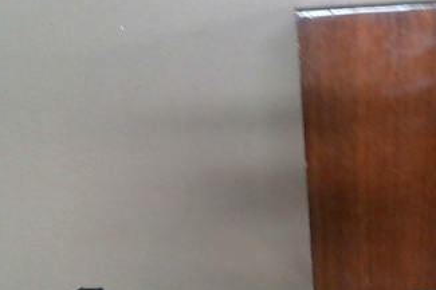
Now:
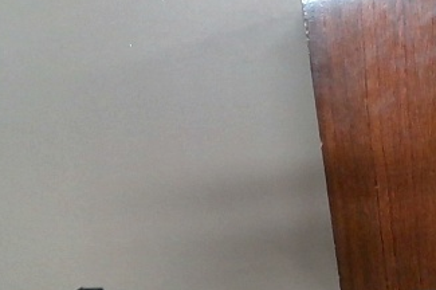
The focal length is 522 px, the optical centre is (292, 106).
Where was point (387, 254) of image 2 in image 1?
[361, 273]
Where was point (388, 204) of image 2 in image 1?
[367, 226]
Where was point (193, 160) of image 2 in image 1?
[180, 147]
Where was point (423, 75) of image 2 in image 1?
[412, 105]
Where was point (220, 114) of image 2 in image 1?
[209, 104]
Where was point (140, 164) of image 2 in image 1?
[126, 147]
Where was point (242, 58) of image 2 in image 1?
[234, 49]
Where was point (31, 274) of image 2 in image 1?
[14, 245]
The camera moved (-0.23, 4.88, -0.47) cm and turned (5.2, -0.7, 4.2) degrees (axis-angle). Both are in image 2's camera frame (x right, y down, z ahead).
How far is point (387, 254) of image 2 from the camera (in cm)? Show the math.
Match in image 1: (361, 273)
Lens distortion: small
Corrected for the turn = (361, 273) rotated by (-5.2, 0.7, -4.2) degrees = (384, 321)
Shift in y = 321 - 254 = 67 px
Pixels from centre = 321 - 106 = 215 px
Depth = (focal length * move down - pixels from centre * move ahead) / shift = (522 * 4.88 - 215 * (-0.47)) / 67 = (2547.36 - (-101.05)) / 67 = 2648.41 / 67 = 39.5 cm
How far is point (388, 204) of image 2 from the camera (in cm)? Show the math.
Match in image 1: (367, 226)
Lens distortion: small
Corrected for the turn = (367, 226) rotated by (-5.2, 0.7, -4.2) degrees = (386, 271)
Shift in y = 271 - 204 = 67 px
Pixels from centre = 271 - 106 = 165 px
Depth = (focal length * move down - pixels from centre * move ahead) / shift = (522 * 4.88 - 165 * (-0.47)) / 67 = (2547.36 - (-77.55)) / 67 = 2624.91 / 67 = 39.2 cm
